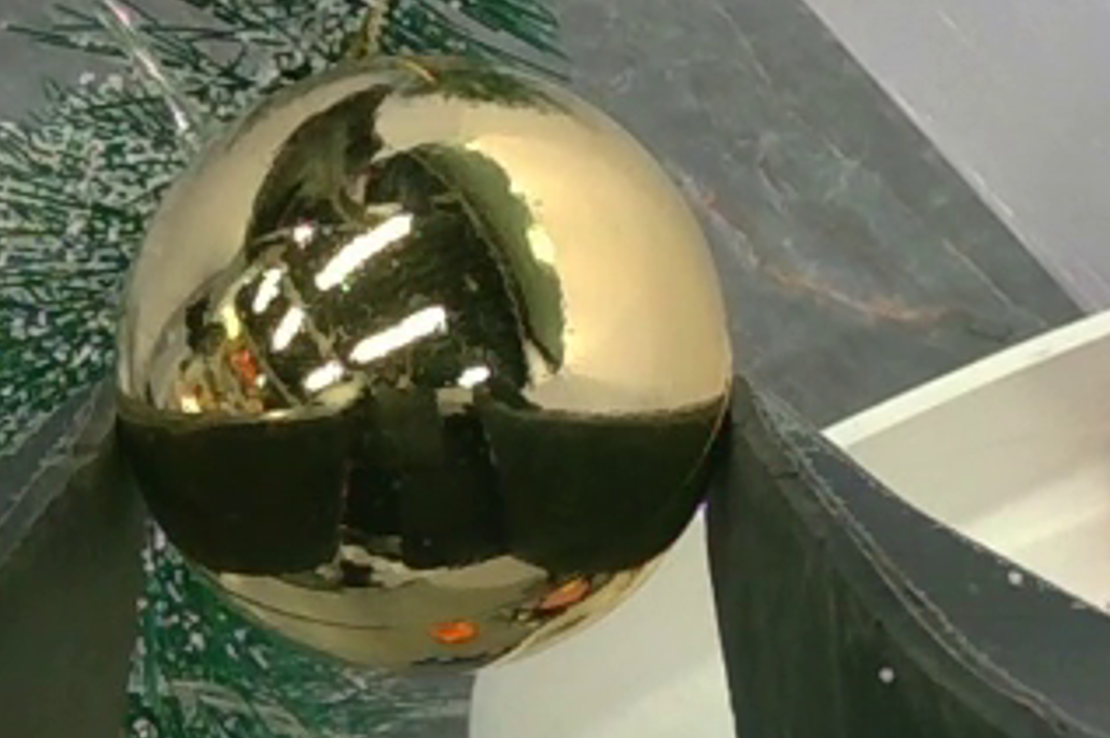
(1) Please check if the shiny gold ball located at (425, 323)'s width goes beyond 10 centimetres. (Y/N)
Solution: N
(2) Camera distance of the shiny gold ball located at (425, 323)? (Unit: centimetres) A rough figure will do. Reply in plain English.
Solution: Relative to the camera, the shiny gold ball located at (425, 323) sits at a depth of 12 centimetres.
